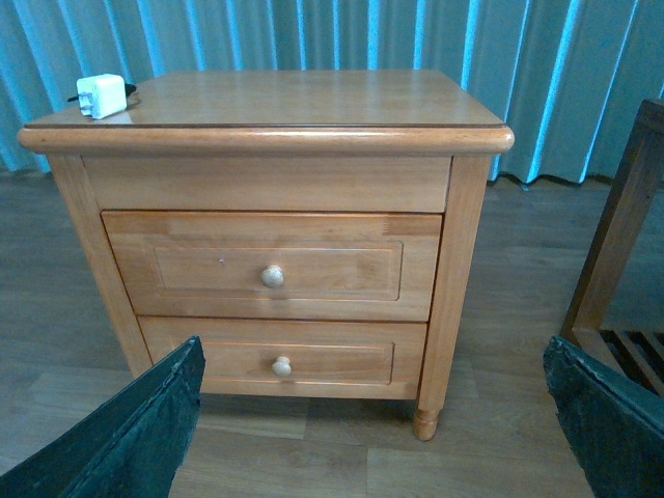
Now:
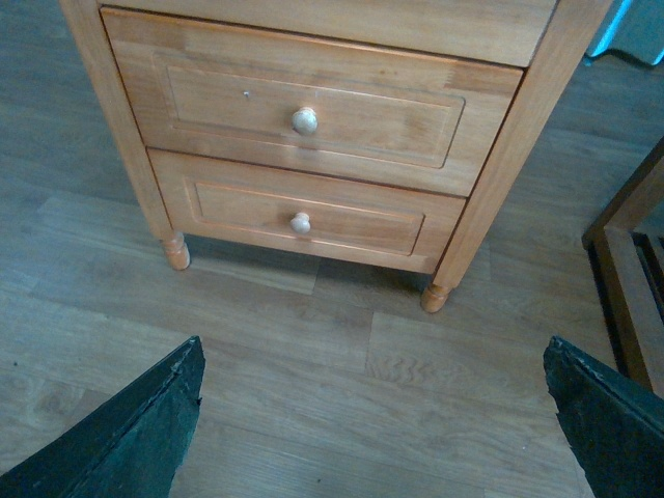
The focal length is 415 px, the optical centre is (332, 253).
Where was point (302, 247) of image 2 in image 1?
[286, 390]
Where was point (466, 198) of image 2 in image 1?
[426, 322]
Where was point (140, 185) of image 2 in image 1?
[131, 350]
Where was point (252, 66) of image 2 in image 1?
[224, 239]
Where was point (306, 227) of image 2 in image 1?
[287, 370]
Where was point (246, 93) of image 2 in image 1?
[221, 261]
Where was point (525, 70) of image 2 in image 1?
[443, 214]
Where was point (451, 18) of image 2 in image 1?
[375, 186]
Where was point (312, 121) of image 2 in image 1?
[279, 276]
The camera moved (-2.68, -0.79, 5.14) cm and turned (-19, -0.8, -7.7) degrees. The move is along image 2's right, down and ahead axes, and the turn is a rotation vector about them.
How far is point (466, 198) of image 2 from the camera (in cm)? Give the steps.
Match in image 1: (426, 322)
Lens distortion: small
Without the rotation = (426, 322) rotated by (19, 0.8, 7.7) degrees = (431, 196)
Shift in x = 431 - 466 = -35 px
Pixels from centre = 431 - 332 = 99 px
Depth = (focal length × move right - pixels from centre × move ahead) / shift = (415 × (-2.68) - 99 × 5.14) / (-35) = (-1112.2 - 508.86) / (-35) = -1621.06 / (-35) = 46.3 cm
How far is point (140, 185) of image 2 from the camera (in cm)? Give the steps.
Match in image 1: (131, 350)
Lens distortion: small
Without the rotation = (131, 350) rotated by (19, 0.8, 7.7) degrees = (138, 184)
Shift in x = 138 - 140 = -2 px, too small to triangulate
Depth ≈ 50.5 cm
